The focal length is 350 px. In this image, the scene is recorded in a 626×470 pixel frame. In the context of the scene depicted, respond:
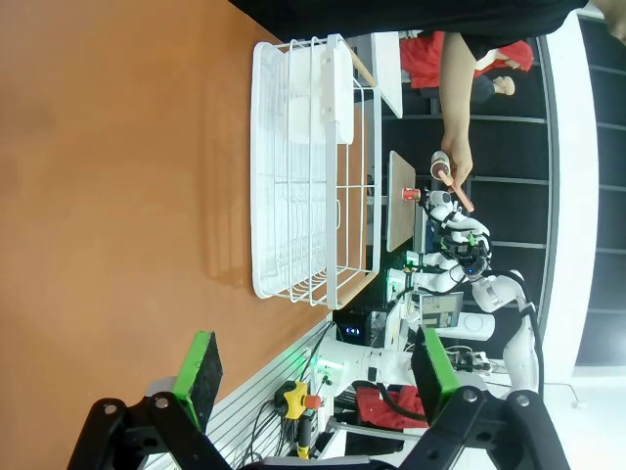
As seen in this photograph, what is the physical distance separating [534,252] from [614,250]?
998 millimetres

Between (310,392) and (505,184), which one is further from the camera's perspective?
(505,184)

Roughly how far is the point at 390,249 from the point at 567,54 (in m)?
3.11

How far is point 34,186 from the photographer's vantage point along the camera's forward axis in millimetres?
223

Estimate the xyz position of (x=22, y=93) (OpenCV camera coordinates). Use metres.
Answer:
(-0.232, -0.117, 0.196)

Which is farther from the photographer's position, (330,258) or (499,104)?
(499,104)

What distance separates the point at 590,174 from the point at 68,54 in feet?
13.23

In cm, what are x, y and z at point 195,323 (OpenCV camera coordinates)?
(-15.2, 10.7, 43.2)

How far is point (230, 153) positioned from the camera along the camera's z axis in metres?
0.48

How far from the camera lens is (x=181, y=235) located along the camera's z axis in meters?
0.40

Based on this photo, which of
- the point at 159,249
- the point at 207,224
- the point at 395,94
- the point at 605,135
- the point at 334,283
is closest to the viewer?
the point at 159,249

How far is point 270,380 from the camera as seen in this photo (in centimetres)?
78.7

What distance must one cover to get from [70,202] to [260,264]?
35.0 centimetres

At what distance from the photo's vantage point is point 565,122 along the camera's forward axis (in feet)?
9.35

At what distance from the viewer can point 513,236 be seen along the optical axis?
343.9 cm

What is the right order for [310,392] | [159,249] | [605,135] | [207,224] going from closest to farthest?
[159,249]
[207,224]
[310,392]
[605,135]

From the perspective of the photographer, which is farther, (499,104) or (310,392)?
(499,104)

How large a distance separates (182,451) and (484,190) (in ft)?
13.04

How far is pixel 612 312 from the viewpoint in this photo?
9.493 ft

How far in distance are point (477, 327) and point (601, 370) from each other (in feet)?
6.25

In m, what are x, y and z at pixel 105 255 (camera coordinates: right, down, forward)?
(-0.199, 0.014, 0.300)

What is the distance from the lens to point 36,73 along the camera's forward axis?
0.20 metres

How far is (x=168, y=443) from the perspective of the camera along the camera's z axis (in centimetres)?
9.2
